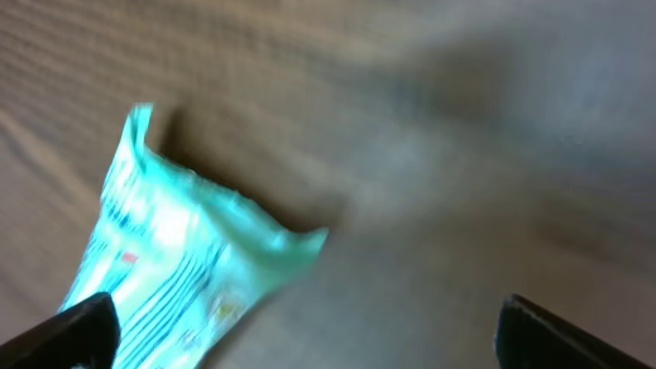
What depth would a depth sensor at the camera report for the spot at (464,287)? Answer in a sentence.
It's about 13.0cm away.
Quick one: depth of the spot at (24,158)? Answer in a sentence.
The camera is 18.0cm from the spot at (24,158).
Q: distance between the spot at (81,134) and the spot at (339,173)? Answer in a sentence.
The distance is about 11.4cm.
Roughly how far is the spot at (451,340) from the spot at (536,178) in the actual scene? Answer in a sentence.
It's about 5.7cm.
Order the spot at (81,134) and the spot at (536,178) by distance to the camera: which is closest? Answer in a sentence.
The spot at (536,178) is in front.
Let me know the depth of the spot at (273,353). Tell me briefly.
Maybe 15.4cm.
